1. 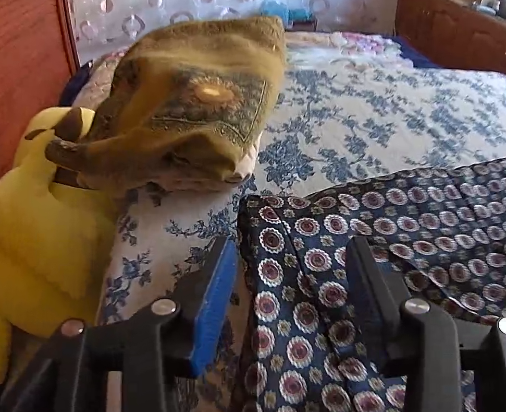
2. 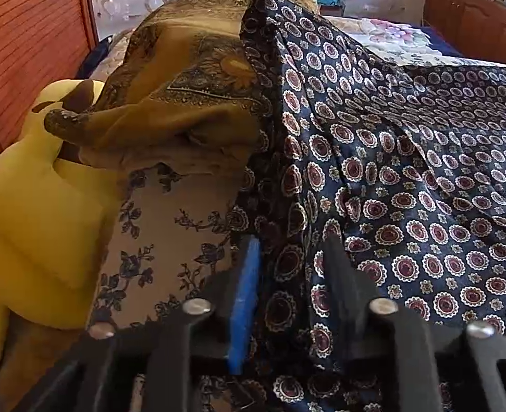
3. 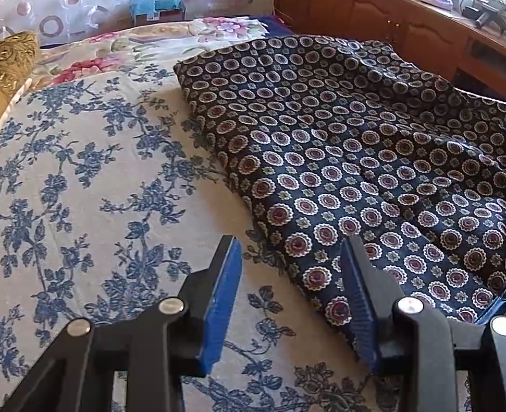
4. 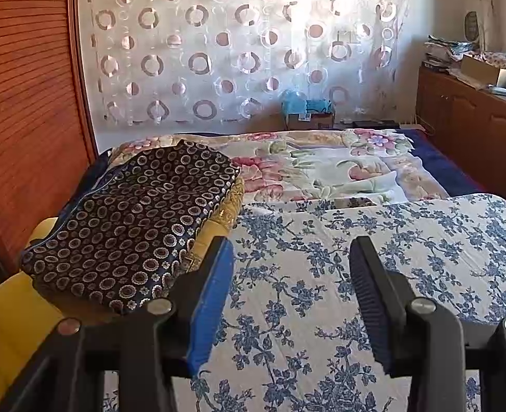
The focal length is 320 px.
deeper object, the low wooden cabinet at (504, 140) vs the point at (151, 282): the low wooden cabinet at (504, 140)
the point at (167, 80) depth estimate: 193.5 cm
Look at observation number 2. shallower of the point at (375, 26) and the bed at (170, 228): the bed at (170, 228)
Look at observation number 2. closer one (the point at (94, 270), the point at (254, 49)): the point at (254, 49)
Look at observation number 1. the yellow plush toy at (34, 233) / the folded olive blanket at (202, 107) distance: 25.5 cm
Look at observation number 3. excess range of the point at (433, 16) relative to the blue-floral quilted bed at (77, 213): 81.2 cm
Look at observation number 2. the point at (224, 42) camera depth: 22.3 cm
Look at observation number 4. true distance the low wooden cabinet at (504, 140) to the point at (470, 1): 121.4 cm
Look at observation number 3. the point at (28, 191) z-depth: 21.9 cm
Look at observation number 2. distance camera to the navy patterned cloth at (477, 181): 20.3 cm
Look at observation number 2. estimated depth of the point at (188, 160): 22.4 cm
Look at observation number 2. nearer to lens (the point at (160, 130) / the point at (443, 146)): the point at (160, 130)
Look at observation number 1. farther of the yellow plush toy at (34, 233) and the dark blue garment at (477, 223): the yellow plush toy
